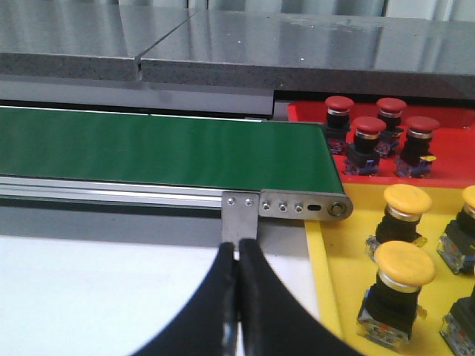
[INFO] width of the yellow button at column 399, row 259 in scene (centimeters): 4
